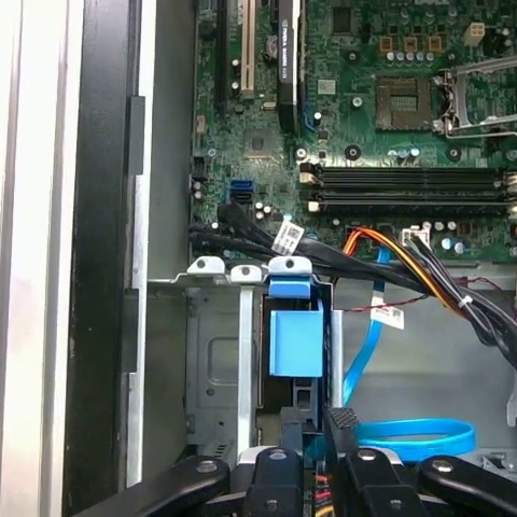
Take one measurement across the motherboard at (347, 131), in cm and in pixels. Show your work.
Actual size ~ 23.3 cm
Edge pixels: (193, 131), (515, 131)
Size in pixels = 515 - 193 = 322 px
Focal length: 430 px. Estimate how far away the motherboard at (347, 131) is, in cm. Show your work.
Distance from the camera = focal length * actual size / size in pixels = 430 * 23.3 / 322 = 31.1 cm
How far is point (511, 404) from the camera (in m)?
0.264
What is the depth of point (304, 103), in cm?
30.1
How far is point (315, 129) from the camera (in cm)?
32.0
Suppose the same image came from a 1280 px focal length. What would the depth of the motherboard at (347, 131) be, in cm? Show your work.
Distance from the camera = focal length * actual size / size in pixels = 1280 * 23.3 / 322 = 92.6 cm
